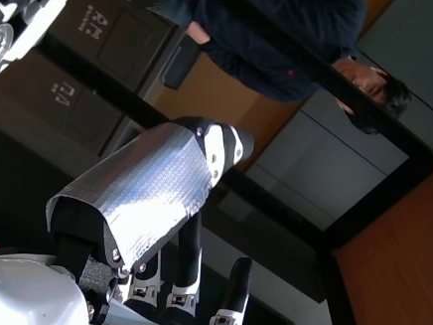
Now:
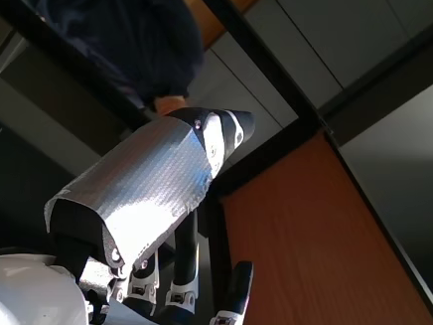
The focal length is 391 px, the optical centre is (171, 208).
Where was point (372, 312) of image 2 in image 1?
out of view
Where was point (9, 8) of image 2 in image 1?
[119, 97]
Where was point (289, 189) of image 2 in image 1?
[410, 233]
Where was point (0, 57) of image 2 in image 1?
[108, 145]
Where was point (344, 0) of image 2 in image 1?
out of view
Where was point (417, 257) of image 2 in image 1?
out of view
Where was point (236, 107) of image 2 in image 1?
[336, 163]
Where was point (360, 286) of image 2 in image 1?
out of view
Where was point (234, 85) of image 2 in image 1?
[331, 142]
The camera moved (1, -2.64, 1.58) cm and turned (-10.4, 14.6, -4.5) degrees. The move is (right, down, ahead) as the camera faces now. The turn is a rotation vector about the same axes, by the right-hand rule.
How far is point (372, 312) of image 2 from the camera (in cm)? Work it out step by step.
Match in image 1: out of view, so can't triangulate
Depth ~ 50.1 cm
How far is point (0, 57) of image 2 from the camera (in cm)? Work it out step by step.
Match in image 1: (108, 145)
Lens distortion: small
Corrected for the turn = (108, 145) rotated by (10.4, -14.6, 4.5) degrees = (2, 51)
Disparity in y = 51 - 57 = -6 px, too small to triangulate
Depth ~ 191.3 cm
